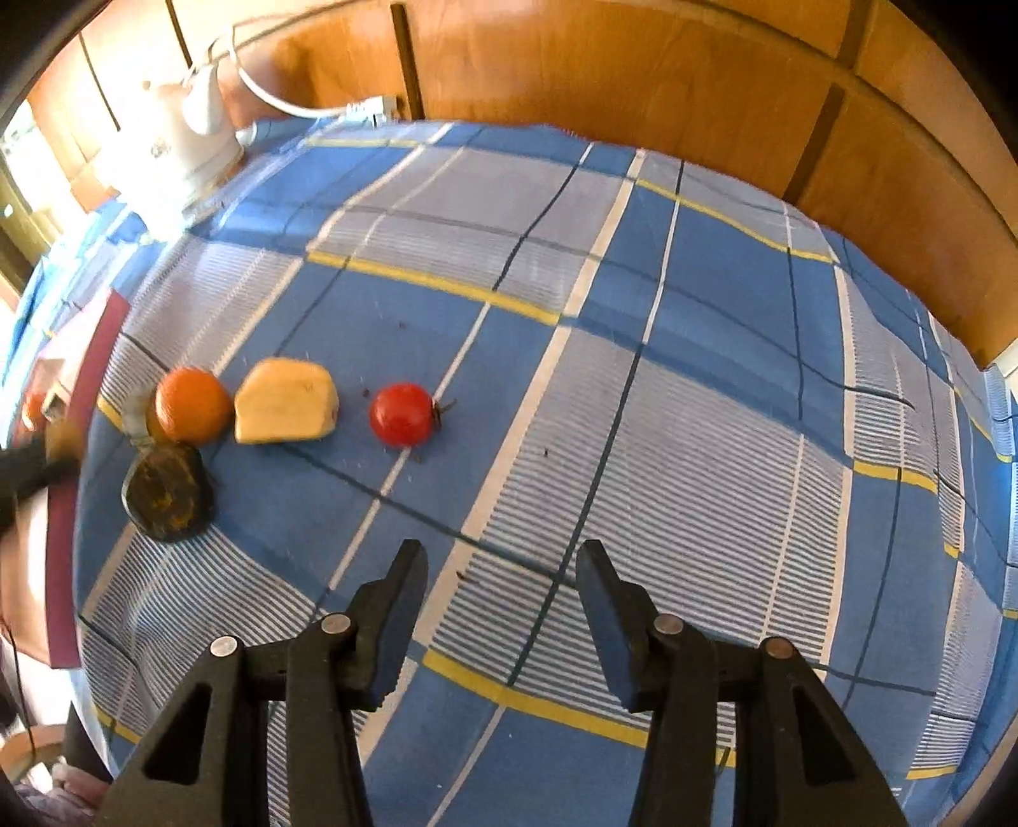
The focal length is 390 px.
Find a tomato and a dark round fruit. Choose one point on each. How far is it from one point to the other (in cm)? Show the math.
Tomato: at (403, 413), depth ≈ 14.6 cm
Dark round fruit: at (168, 490), depth ≈ 12.7 cm
Difference in the image plane ≈ 11.6 cm
Depth difference = 14.6 - 12.7 = 1.9 cm
Straight-line distance = sqrt(difference in the image plane^2 + depth difference^2) = sqrt(11.6^2 + 1.9^2) = 11.8 cm
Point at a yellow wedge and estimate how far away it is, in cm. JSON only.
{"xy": [286, 401], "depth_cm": 14.6}
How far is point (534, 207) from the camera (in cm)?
21.5
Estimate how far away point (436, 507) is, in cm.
15.0
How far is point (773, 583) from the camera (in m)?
0.13
